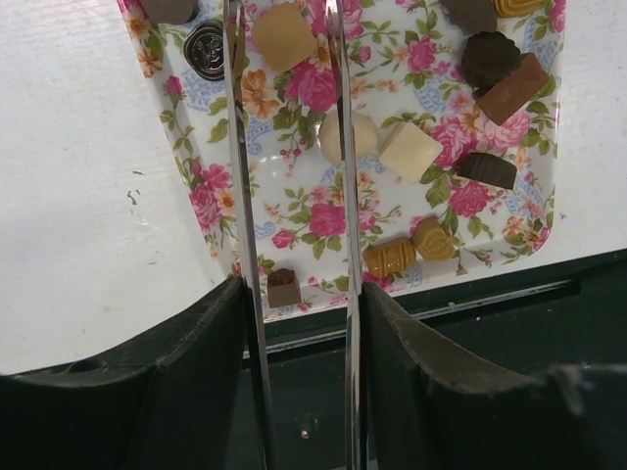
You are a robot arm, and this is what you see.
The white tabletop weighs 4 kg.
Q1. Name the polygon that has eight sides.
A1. An octagon

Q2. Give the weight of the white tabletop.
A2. 4 kg

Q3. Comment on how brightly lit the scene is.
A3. The lighting is rather dim, with the lower part of the photo especially dark.

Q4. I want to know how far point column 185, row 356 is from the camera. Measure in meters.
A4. 0.082 m

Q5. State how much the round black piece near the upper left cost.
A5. I can't tell its price from the photo.

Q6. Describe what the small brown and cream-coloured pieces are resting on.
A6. They are resting on a surface with a floral pattern.

